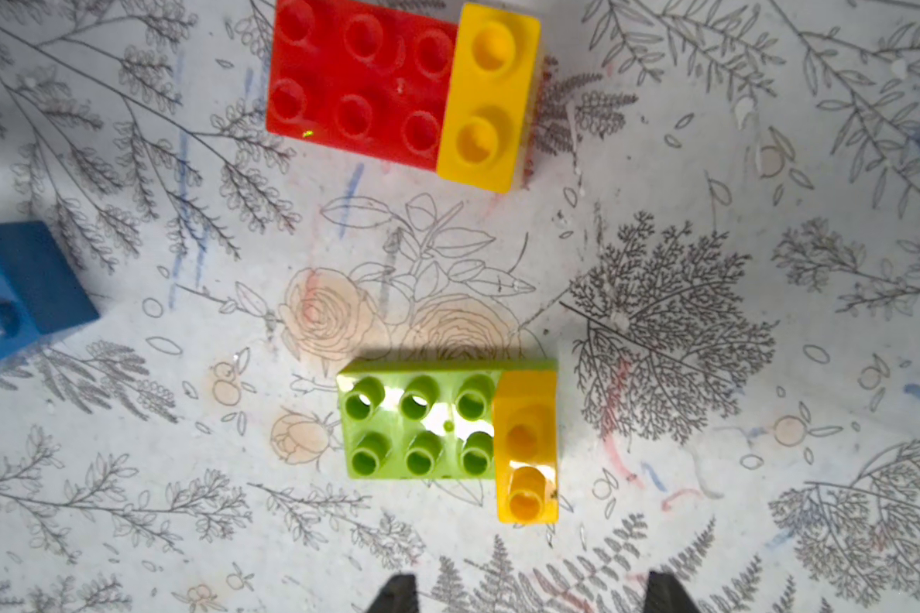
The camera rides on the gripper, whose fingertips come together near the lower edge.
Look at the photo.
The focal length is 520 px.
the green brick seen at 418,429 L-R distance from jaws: 3.3 cm left
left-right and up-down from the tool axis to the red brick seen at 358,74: 4.2 cm left / 7.8 cm up
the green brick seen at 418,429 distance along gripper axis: 5.7 cm
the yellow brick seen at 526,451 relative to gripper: 0.2 cm left / 0.1 cm up / 3.6 cm forward
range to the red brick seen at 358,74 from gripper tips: 11.3 cm
